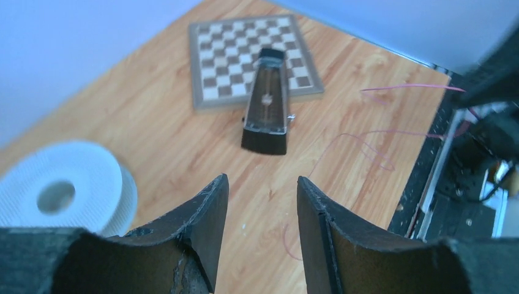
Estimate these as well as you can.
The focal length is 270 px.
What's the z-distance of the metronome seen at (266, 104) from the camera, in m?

Approximately 0.431 meters.

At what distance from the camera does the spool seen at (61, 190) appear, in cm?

Approximately 42.4 centimeters.

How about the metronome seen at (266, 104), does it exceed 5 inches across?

No.

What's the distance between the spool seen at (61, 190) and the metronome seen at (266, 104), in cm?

Approximately 36.0 centimeters.

